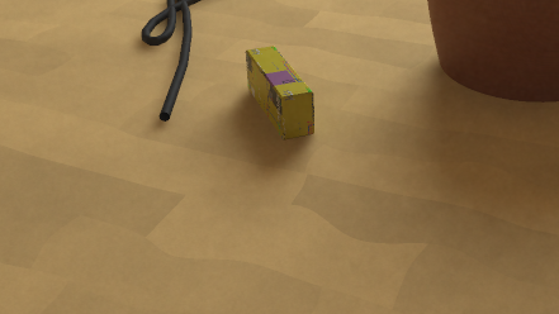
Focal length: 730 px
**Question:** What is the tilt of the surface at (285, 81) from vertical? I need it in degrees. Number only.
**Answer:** 90

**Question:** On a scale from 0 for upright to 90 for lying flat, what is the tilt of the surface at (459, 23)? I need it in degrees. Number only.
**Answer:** 11

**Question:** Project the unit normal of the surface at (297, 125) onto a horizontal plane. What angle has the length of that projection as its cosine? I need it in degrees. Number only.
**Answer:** 0

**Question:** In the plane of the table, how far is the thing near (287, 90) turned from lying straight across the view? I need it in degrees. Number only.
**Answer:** 72

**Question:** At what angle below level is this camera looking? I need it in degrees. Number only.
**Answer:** 32

